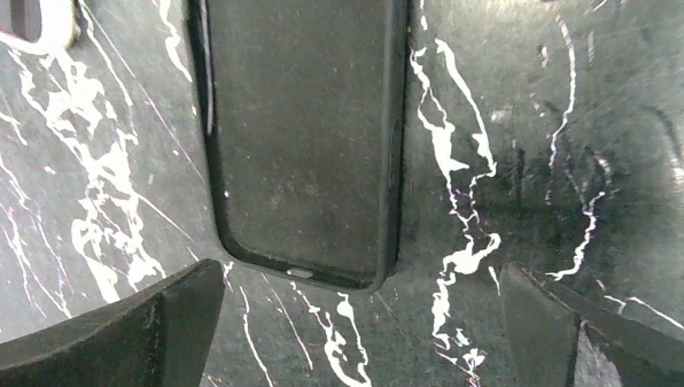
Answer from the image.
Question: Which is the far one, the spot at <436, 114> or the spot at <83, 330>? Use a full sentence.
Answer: Of the spot at <436, 114> and the spot at <83, 330>, the more remote from the camera is the spot at <436, 114>.

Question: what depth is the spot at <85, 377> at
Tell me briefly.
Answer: The spot at <85, 377> is at a depth of 8.3 centimeters.

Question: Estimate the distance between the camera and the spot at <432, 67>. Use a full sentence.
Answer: The estimated depth of the spot at <432, 67> from the camera is 15.1 centimeters.

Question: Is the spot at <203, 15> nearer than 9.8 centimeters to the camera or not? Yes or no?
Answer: No

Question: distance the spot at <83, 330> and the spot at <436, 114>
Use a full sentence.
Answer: Taking depth into account, the spot at <83, 330> and the spot at <436, 114> are 11.0 centimeters apart.

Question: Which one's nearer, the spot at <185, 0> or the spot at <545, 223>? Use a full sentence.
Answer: Comparing how far the spot at <185, 0> and the spot at <545, 223> are from the camera, the nearer is the spot at <545, 223>.

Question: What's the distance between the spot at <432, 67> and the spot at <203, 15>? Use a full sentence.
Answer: As the crow flies, the spot at <432, 67> to the spot at <203, 15> is 8.1 centimeters.

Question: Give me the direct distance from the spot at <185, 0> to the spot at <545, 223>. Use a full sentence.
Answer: The straight-line distance between the spot at <185, 0> and the spot at <545, 223> is 13.9 centimeters.

